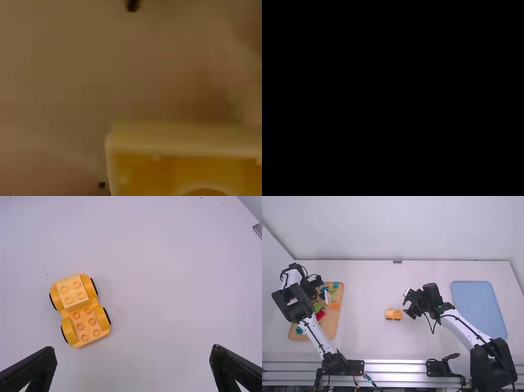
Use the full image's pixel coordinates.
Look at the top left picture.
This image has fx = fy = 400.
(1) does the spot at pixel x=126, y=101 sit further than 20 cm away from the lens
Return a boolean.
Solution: false
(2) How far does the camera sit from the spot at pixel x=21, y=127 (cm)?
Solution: 11.6
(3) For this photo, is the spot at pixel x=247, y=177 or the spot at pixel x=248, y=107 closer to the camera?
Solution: spot at pixel x=247, y=177
